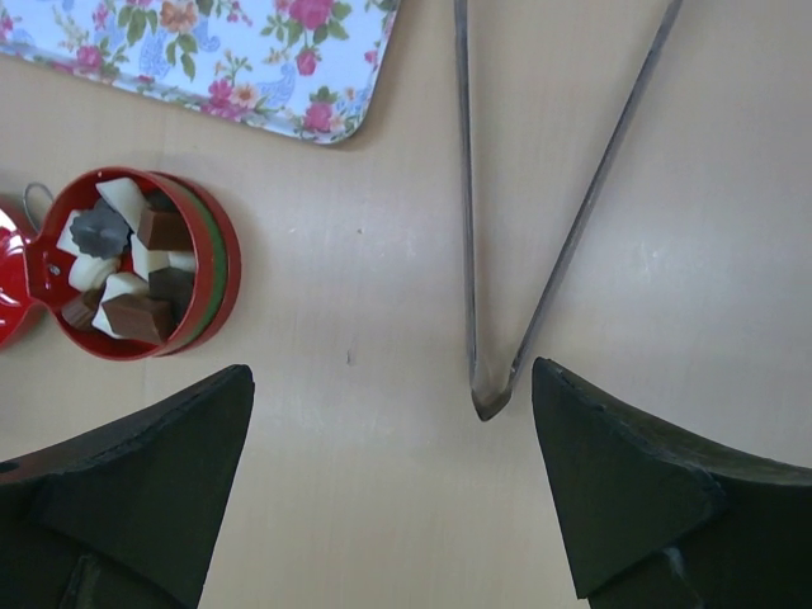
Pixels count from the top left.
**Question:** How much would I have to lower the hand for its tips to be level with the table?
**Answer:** 4.9 inches

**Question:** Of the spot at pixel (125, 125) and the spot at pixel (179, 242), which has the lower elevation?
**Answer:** The spot at pixel (125, 125)

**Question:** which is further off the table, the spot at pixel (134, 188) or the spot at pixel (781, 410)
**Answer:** The spot at pixel (134, 188)

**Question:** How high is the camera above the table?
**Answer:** 10.4 inches

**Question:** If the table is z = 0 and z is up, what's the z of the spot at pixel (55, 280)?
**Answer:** 1.0 inches

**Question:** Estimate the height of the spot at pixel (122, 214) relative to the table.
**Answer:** 1.3 inches

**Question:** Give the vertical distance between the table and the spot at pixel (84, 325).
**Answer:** 1.3 inches

